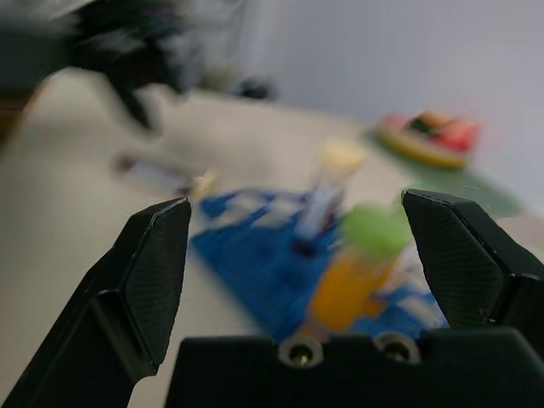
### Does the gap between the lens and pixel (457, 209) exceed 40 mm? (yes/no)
Yes.

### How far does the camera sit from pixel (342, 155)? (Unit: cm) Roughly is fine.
23 cm.

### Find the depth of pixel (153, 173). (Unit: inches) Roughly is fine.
14 in.

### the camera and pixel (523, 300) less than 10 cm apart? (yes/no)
Yes.

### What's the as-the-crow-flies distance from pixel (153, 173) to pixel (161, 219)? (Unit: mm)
296 mm.

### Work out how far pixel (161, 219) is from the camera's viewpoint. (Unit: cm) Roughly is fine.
8 cm.

